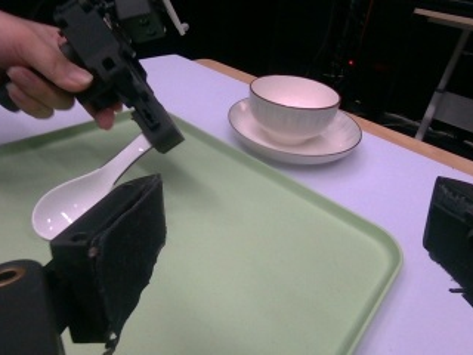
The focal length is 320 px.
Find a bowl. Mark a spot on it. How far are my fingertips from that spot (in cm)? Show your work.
Where the fingertips would meet: at (288, 196), depth ≈ 11.2 cm
Bowl: at (305, 114), depth ≈ 36.5 cm
Forward = object depth - fingertip depth = 36.5 - 11.2 = 25.3 cm
Right of the fingertips ≈ 3.9 cm
Down from the fingertips ≈ -7.7 cm
Straight-line distance = √(forward² + right² + down²) = √(25.3² + 3.9² + (-7.7)²) = 26.7 cm
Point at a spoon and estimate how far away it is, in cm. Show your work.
Pixel: (73, 197)
Opposite edges: (34, 227), (144, 138)
Apparent size = √((144 - 34)² + (227 - 138)²) = 141 px
True size ≈ 11.4 cm
Distance = focal length · true size / apparent size = 320 · 11.4 / 141 = 25.9 cm
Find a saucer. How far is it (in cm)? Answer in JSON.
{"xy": [331, 145], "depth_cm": 42.2}
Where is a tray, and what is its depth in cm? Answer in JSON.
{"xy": [277, 268], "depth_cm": 26.2}
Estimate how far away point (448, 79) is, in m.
1.580
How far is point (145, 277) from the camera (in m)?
0.081
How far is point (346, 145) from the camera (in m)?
0.411
